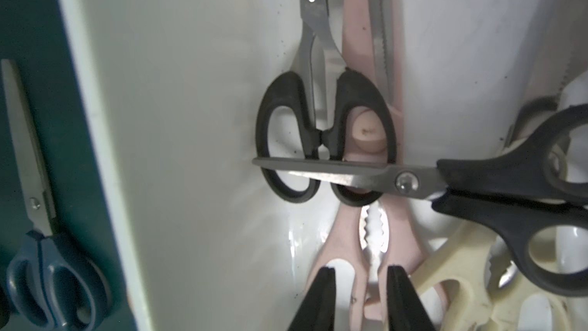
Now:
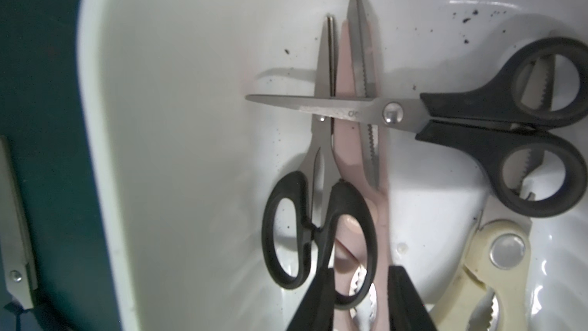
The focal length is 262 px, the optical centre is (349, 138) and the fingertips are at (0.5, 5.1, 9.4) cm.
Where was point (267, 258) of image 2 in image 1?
[267, 175]
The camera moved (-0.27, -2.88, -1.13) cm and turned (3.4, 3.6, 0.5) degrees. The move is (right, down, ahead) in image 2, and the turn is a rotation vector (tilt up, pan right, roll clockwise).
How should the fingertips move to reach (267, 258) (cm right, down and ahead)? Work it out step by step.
Same point in image 1: (267, 175)
Lens distortion: small, but non-square pixels can throw off triangulation
Depth by eye ≈ 12.5 cm
Right of the camera ≈ -4.0 cm
Down from the camera ≈ 5.4 cm
From the fingertips = (right, down, depth) - fingertips = (-4.0, 5.4, 12.5) - (0.5, 5.1, 9.4) = (-4.5, 0.3, 3.1) cm
Between the fingers? no
